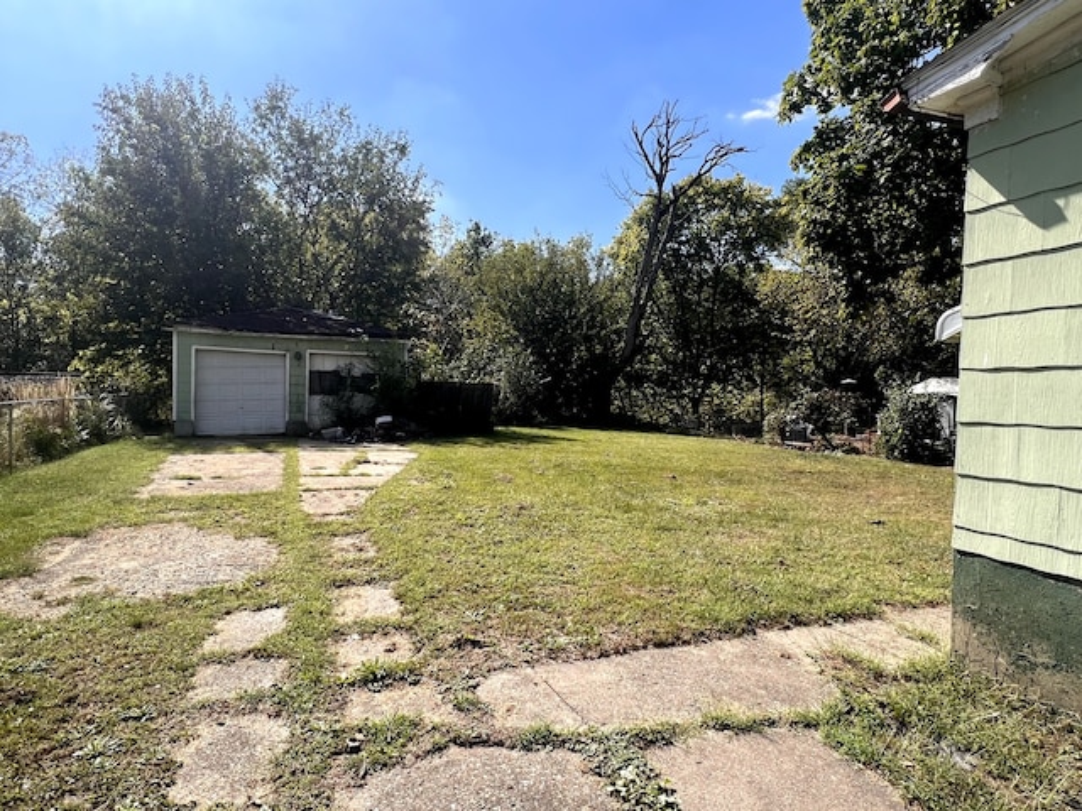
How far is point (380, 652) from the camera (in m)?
2.809
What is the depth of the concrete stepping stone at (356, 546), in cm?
459.4
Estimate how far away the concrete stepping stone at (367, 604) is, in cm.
341.2
